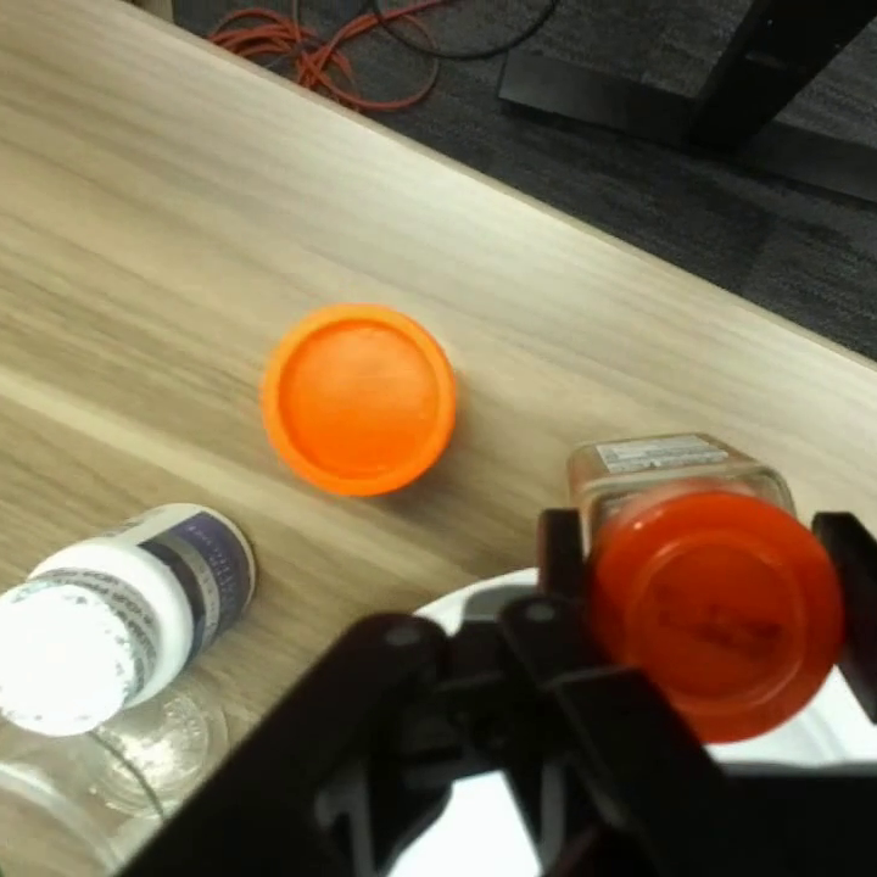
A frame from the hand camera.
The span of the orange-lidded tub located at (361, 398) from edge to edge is 5.2cm.
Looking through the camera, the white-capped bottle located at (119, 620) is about 21.8cm away.
